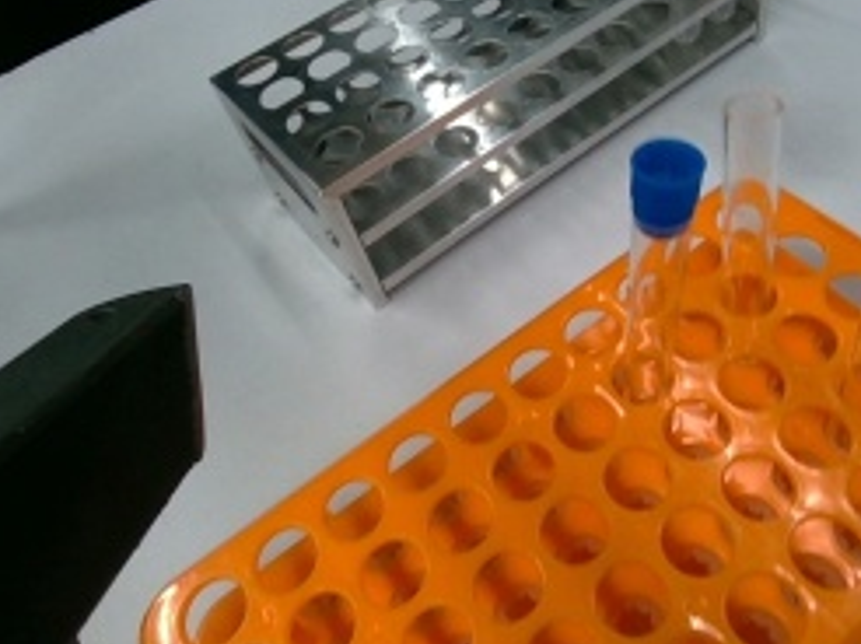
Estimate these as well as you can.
Q: Tell which is farther away: the orange rack near [554, 526] or the metal rack near [411, 110].
(a) the orange rack
(b) the metal rack
A: b
Q: Camera-to-blue cap near [670, 162] range?
(a) 0.08 m
(b) 0.17 m
(c) 0.12 m
A: b
Q: The length of the blue cap near [670, 162] is what in metres? A rough figure will do.
A: 0.02 m
Q: So how far is the blue cap near [670, 162] from the metal rack near [411, 110]?
(a) 0.14 m
(b) 0.30 m
A: a
